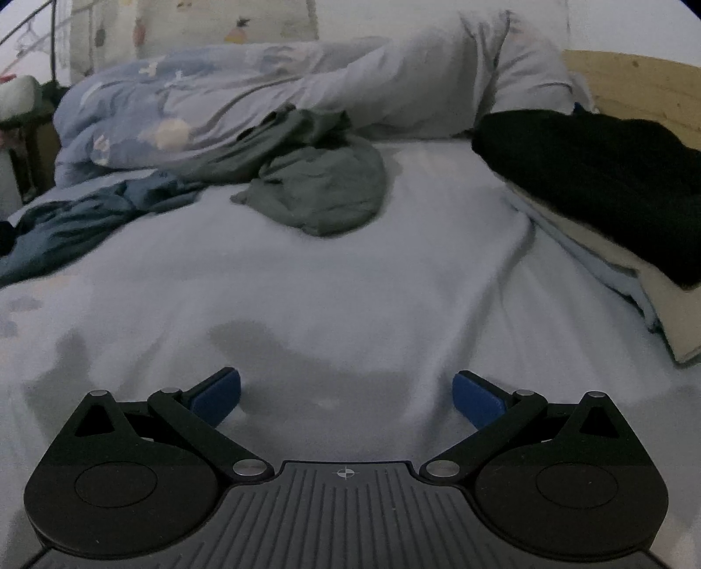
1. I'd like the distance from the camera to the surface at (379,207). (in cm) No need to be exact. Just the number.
32
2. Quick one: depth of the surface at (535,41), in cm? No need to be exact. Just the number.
51
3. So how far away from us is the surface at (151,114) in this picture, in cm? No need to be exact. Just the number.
54
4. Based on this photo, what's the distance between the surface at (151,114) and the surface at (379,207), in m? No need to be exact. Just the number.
0.57
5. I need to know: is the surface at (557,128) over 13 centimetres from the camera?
Yes.
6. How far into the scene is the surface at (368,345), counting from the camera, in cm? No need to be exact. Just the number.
17
